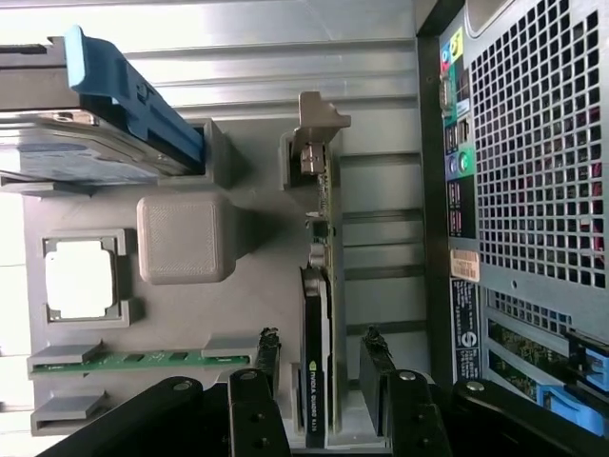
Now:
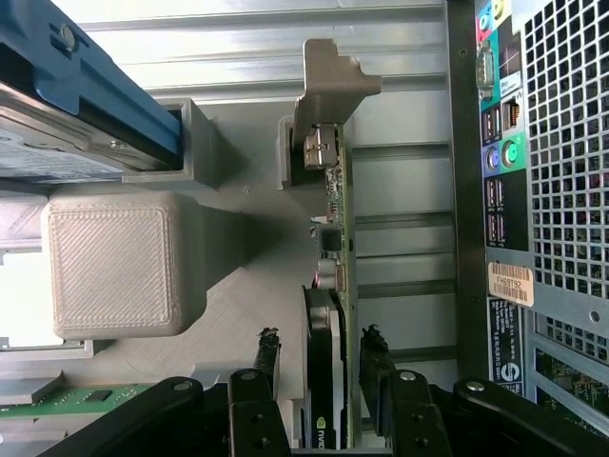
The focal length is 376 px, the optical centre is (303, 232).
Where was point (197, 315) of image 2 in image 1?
[230, 272]
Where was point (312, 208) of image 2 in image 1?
[307, 205]
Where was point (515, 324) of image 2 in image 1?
[473, 300]
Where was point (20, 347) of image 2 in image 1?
[69, 318]
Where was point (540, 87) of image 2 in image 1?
[481, 112]
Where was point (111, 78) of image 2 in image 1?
[163, 112]
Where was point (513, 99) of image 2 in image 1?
[465, 119]
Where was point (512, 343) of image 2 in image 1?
[470, 315]
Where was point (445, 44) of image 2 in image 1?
[416, 71]
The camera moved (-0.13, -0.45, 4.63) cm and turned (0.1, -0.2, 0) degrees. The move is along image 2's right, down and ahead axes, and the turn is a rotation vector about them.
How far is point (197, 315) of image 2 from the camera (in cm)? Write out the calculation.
In image 1: (230, 272)
Lens distortion: small
With the camera's turn undone = (230, 272) rotated by (-0.1, 0.2, 0) degrees = (231, 273)
Parallax in y = 273 - 315 = -42 px
Pixels from centre = 273 - 232 = 41 px
Depth = (focal length × move down - pixels from centre × move ahead) / parallax = (376 × (-0.45) - 41 × 4.63) / (-42) = (-169.2 - 189.83) / (-42) = -359.03 / (-42) = 8.5 cm
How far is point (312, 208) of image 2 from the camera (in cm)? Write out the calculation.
In image 1: (307, 205)
Lens distortion: small
With the camera's turn undone = (307, 205) rotated by (-0.1, 0.2, 0) degrees = (308, 206)
Parallax in x = 308 - 312 = -4 px, too small to triangulate
Depth ≈ 21.4 cm
